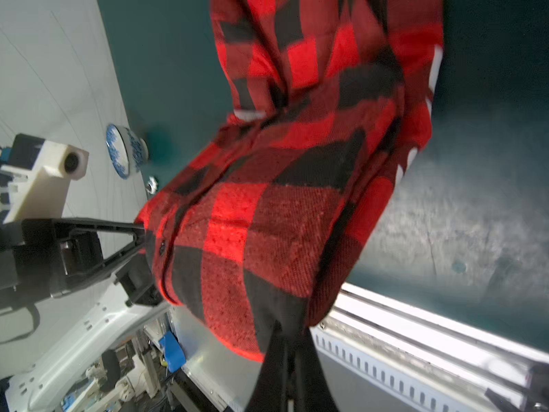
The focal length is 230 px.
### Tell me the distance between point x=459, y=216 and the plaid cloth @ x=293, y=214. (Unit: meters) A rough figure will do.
0.18

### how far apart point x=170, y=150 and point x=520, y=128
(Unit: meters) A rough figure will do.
0.53

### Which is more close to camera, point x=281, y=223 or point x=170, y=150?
point x=281, y=223

